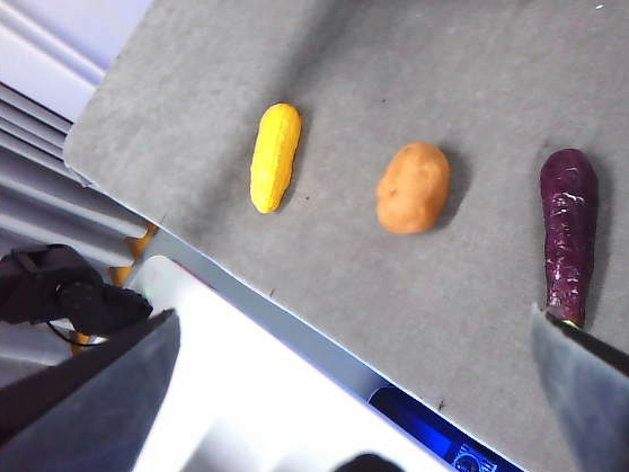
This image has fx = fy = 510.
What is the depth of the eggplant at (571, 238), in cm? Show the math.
Actual span ≈ 3.7 cm
Endpoints: (545, 238), (594, 238)
Apparent span = 594 − 545 = 49 px
Distance from the camera = focal length × actual span ÷ apparent span = 510 × 3.7 ÷ 49 = 38.5 cm
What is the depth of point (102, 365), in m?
0.10
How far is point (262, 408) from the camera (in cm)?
50.6
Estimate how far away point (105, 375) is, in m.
0.10
